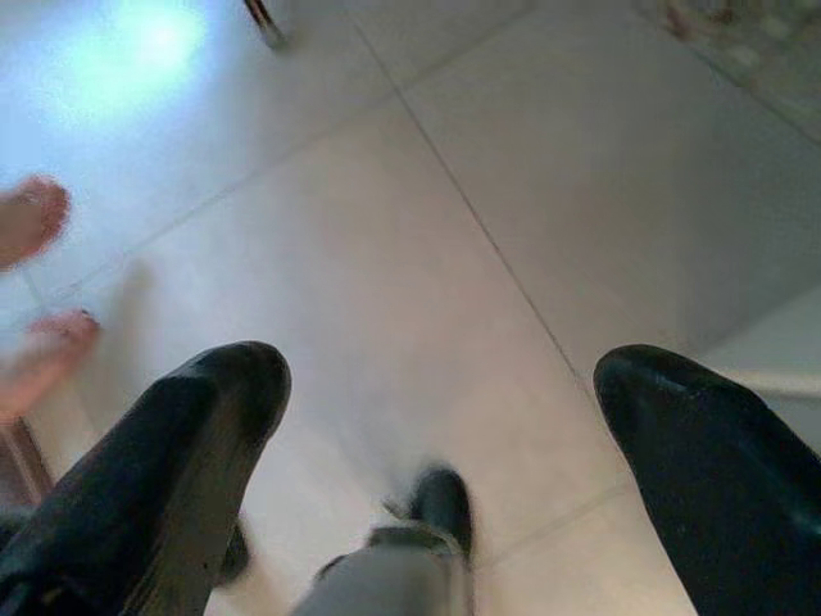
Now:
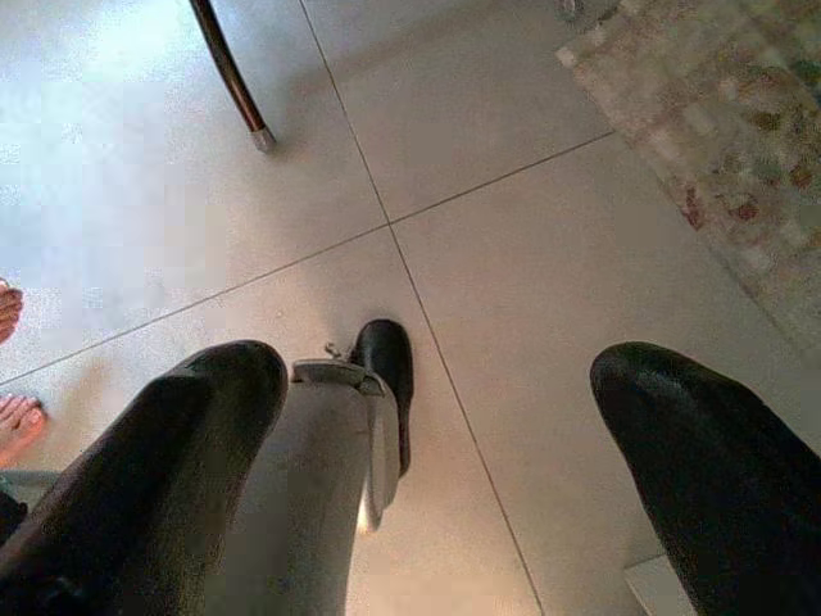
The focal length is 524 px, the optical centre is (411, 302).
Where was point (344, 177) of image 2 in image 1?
[346, 60]
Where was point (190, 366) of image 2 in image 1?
on the gripper
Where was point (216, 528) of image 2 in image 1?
on the gripper
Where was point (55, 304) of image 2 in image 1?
[97, 222]
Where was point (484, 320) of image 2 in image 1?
[494, 158]
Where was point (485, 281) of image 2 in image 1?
[489, 124]
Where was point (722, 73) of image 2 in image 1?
out of view
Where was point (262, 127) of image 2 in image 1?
[268, 22]
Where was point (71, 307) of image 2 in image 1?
[111, 221]
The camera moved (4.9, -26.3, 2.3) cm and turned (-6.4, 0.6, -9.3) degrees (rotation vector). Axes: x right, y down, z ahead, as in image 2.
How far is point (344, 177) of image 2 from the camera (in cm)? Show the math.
Match in image 1: (346, 60)
Lens distortion: small
With the camera's turn undone = (346, 60) rotated by (6.4, -0.6, 9.3) degrees = (384, -24)
Disparity in y = -24 - 177 = -201 px
Pixels from centre = -24 - 302 = -326 px
Depth = (focal length · move down - pixels from centre · move ahead) / disparity = (524 · (-26.3) - (-326) · 2.3) / (-201) = (-13781.2 - (-749.8)) / (-201) = -13031.4 / (-201) = 64.8 cm
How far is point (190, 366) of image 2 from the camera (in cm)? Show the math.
Match in image 1: it moves with the camera, so can't triangulate
Depth ≈ 8.2 cm
